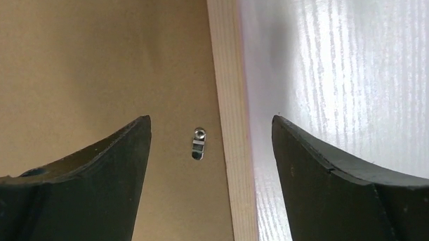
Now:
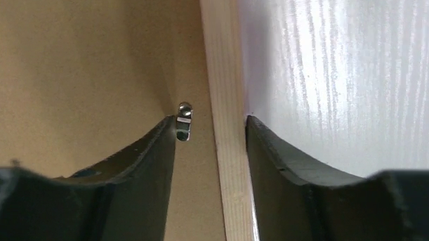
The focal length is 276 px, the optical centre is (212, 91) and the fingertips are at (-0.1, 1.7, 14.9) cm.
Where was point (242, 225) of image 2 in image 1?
[248, 232]
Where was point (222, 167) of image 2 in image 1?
[231, 182]
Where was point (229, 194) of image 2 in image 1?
[236, 206]
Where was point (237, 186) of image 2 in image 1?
[243, 198]
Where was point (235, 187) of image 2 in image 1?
[242, 199]
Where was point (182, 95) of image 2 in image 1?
[196, 122]
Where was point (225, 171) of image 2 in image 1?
[233, 185]
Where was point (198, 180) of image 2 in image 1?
[211, 193]
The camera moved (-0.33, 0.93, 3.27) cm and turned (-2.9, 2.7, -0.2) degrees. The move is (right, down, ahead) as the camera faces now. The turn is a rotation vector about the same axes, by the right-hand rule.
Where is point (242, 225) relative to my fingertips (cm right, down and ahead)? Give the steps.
Same point in image 1: (248, 232)
Lens distortion: small, but the point shifts too little to triangulate reliably
Estimated depth ~ 16.6 cm
Right of the camera = (x - centre x) * depth / focal length = (242 - 212) * 16.6 / 276 = 1.8 cm
Down from the camera = (y - centre y) * depth / focal length = (225 - 91) * 16.6 / 276 = 8.1 cm
From the fingertips = (right, down, depth) - fingertips = (1.8, 8.1, 16.6) - (-0.1, 1.7, 14.9) = (1.9, 6.4, 1.7) cm
Is that point where the fingertips would close? no
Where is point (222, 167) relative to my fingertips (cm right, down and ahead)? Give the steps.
Same point in image 1: (231, 182)
Lens distortion: small
With the camera's turn undone = (231, 182) rotated by (2.9, -2.7, 0.2) degrees = (217, 167)
Parallax in x = 217 - 222 = -5 px, too small to triangulate
Estimated depth ~ 15.2 cm
Right of the camera = (x - centre x) * depth / focal length = (222 - 212) * 15.2 / 276 = 0.6 cm
Down from the camera = (y - centre y) * depth / focal length = (167 - 91) * 15.2 / 276 = 4.2 cm
From the fingertips = (right, down, depth) - fingertips = (0.6, 4.2, 15.2) - (-0.1, 1.7, 14.9) = (0.7, 2.5, 0.3) cm
Is that point where the fingertips would close? maybe
